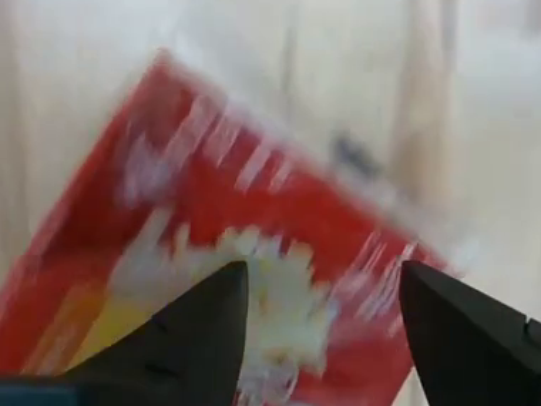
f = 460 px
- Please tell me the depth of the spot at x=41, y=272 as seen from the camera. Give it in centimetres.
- That's 9.9 cm.
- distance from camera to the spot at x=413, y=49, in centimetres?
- I'd say 13.5 cm.
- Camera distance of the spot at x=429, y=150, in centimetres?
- It's roughly 14.2 cm from the lens.
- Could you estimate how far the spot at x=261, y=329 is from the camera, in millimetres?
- Roughly 116 mm.
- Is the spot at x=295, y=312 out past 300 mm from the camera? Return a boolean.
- false
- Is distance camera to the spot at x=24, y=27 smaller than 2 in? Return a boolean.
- false
